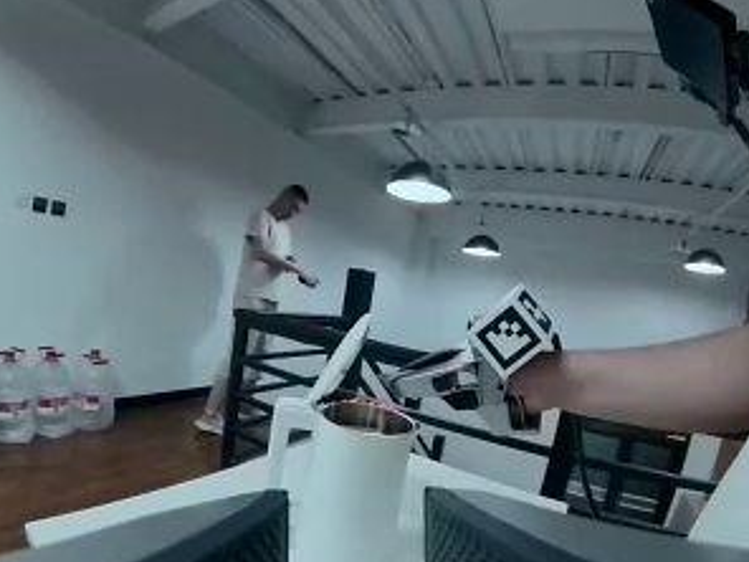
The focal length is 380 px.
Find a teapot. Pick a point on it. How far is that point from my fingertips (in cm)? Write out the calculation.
Where the fingertips would meet: at (389, 480), depth ≈ 11.0 cm
Teapot: at (358, 482), depth ≈ 44.2 cm
Forward = object depth − fingertip depth = 44.2 − 11.0 = 33.2 cm
Right of the fingertips ≈ -1.4 cm
Down from the fingertips ≈ 16.3 cm
Distance = √(forward² + right² + down²) = √(33.2² + (-1.4)² + 16.3²) = 37.0 cm
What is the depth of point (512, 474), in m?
4.38
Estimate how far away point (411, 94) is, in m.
3.02
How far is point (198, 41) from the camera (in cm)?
241.6
